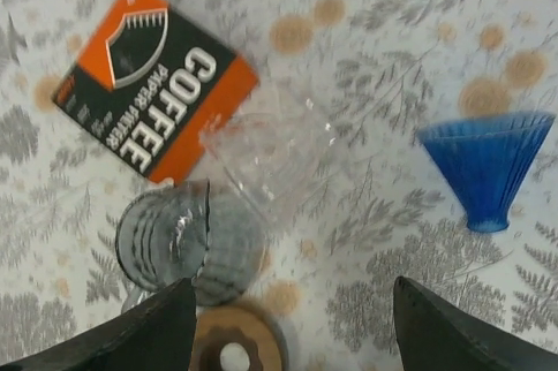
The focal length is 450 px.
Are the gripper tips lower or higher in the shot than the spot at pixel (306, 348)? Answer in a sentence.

The gripper tips are higher in the shot.

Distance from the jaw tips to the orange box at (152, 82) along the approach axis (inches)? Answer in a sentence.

Measured along the approach axis, the fingertips are short of the orange box at (152, 82) by 10.2 inches.

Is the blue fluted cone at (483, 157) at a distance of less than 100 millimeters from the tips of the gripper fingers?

No.

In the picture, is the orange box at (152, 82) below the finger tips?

No.

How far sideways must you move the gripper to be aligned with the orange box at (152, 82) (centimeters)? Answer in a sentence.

The sideways correction needed to align the end effector with the orange box at (152, 82) is 11.9 centimeters to the left.

